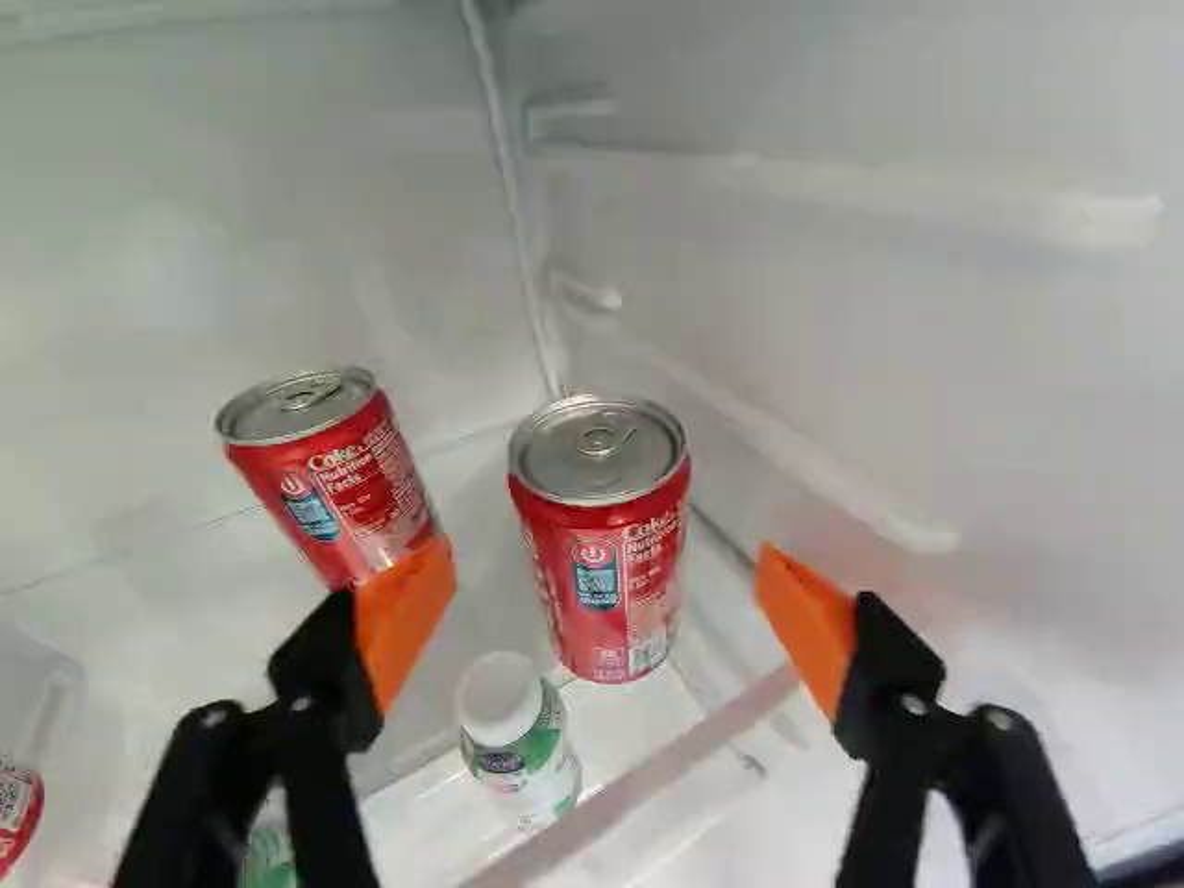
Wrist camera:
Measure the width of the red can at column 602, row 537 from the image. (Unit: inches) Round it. 2 in
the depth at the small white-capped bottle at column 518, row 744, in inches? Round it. 8 in
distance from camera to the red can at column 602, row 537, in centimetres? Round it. 12 cm
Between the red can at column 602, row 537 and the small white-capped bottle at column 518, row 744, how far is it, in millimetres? 149 mm
